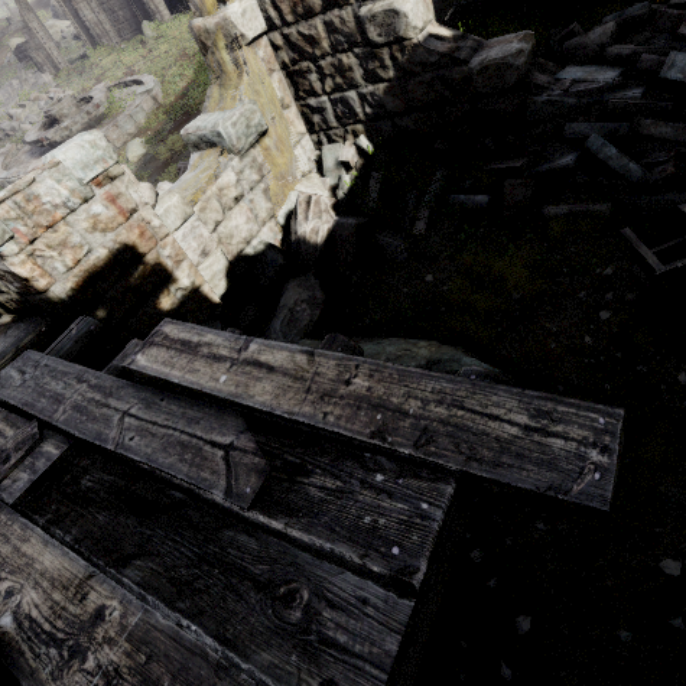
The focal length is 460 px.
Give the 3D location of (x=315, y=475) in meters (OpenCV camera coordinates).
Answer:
(-0.10, 0.51, 1.83)

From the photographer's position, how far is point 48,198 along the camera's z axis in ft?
12.3

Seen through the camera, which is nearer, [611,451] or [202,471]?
[611,451]

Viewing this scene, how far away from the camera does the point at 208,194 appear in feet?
18.1

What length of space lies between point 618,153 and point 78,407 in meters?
5.34

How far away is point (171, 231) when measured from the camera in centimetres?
488

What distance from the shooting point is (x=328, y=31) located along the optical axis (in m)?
5.77

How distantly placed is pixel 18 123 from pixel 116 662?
25.8 m

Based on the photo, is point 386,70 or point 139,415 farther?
point 386,70

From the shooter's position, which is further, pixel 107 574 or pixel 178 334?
pixel 178 334

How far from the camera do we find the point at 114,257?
4.24 metres

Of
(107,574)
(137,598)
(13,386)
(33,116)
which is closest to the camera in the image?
(137,598)

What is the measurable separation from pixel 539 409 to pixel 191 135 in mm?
5696

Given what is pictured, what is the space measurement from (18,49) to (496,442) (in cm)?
5198

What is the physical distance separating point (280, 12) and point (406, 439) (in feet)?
20.6

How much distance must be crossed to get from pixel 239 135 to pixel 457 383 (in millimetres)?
5094

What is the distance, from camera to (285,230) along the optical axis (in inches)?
263

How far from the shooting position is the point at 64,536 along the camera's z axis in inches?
83.4

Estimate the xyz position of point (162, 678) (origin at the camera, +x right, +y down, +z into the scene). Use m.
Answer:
(-0.56, 1.04, 1.53)

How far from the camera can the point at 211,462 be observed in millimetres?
2053

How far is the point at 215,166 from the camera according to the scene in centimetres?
565

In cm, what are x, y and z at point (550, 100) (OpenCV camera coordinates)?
(251, -292, 530)

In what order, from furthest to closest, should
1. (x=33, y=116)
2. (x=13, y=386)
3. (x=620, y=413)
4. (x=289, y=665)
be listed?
1. (x=33, y=116)
2. (x=13, y=386)
3. (x=620, y=413)
4. (x=289, y=665)
